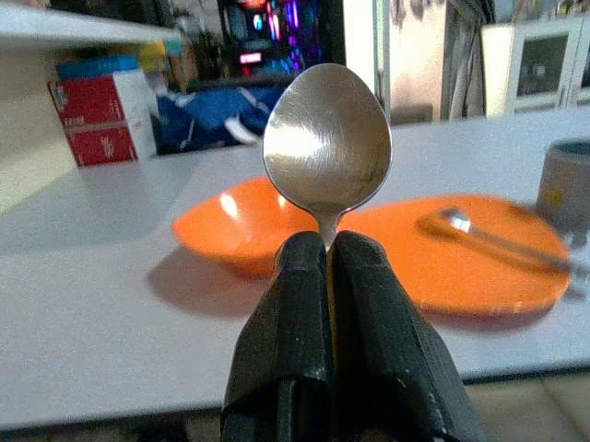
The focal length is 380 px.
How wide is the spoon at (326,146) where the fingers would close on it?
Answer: approx. 4.7 centimetres
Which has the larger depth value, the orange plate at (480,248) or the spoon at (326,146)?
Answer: the orange plate
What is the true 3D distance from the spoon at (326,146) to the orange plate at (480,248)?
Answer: approx. 31.4 centimetres
